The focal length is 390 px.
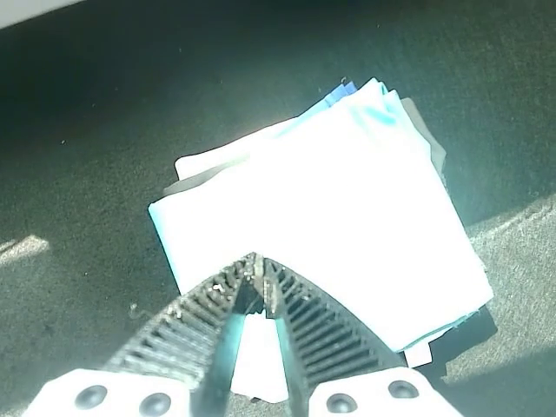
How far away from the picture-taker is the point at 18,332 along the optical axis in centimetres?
30.5

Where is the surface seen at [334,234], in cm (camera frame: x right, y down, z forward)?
(3.5, 1.7, 22.4)

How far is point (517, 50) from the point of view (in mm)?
308

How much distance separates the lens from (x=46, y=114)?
32.8cm

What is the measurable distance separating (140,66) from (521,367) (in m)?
0.367

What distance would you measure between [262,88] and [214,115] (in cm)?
4.5

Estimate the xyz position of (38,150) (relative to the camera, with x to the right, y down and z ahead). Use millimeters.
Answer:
(-192, -44, 324)

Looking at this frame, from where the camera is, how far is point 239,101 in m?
0.317

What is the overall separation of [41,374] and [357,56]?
347 mm

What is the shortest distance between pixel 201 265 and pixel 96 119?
6.79 inches

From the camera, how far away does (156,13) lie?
332 millimetres

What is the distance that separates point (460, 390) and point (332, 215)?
6.46 inches

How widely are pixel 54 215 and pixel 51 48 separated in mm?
144

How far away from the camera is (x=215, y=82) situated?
1.051 feet

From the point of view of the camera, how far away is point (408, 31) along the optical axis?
1.034ft

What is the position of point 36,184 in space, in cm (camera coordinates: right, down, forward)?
(-19.2, -1.6, 32.0)

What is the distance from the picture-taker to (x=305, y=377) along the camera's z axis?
83mm

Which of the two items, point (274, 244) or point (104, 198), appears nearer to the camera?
point (274, 244)

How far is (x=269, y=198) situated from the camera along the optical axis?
0.234 meters

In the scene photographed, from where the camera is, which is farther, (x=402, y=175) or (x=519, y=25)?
(x=519, y=25)

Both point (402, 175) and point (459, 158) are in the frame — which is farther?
point (459, 158)
